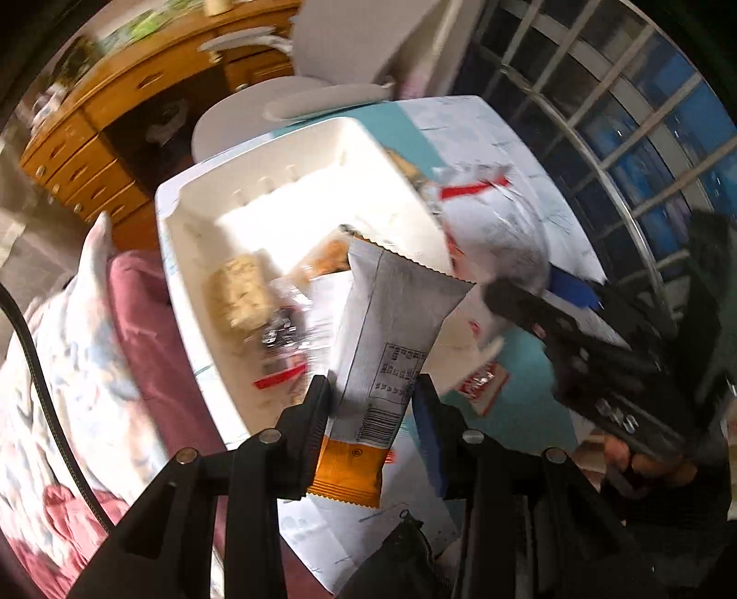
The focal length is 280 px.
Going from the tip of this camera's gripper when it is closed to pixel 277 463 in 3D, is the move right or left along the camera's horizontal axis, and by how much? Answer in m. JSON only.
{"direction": "left", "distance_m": 0.025}

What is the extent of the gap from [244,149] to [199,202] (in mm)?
143

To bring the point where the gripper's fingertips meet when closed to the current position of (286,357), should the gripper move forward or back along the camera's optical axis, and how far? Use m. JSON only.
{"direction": "forward", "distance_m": 0.168}

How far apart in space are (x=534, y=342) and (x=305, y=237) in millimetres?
338

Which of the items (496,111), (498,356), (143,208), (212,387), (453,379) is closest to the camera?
(453,379)

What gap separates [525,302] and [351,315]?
8.7cm

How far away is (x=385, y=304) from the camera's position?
0.358 ft

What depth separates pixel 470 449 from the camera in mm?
69

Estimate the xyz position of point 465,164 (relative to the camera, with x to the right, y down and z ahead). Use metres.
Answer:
(0.160, -0.240, 0.395)

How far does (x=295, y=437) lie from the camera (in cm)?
7.9

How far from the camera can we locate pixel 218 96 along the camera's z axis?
935mm

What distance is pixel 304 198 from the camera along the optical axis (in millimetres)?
348

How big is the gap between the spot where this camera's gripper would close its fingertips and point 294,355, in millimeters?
185

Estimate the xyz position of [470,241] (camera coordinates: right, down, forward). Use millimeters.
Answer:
(54, -38, 139)

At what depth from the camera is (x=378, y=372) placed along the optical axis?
0.113 m

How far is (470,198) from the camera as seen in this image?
13.2 centimetres

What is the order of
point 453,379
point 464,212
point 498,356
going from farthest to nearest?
point 498,356 → point 453,379 → point 464,212

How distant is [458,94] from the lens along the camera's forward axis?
63.4 centimetres

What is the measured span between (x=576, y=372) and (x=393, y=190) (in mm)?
266

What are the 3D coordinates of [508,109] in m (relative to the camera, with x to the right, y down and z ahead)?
(0.360, -0.517, 0.516)

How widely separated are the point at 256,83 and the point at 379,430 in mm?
1114

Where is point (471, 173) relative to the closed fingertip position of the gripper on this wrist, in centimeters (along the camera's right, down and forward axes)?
(5.7, -11.1, 0.3)

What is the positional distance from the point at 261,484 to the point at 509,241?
0.155 metres

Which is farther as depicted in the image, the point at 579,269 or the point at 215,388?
the point at 579,269

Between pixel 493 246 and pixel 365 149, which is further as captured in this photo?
pixel 365 149

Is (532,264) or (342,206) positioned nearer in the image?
(532,264)

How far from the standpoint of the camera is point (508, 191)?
13.8 cm
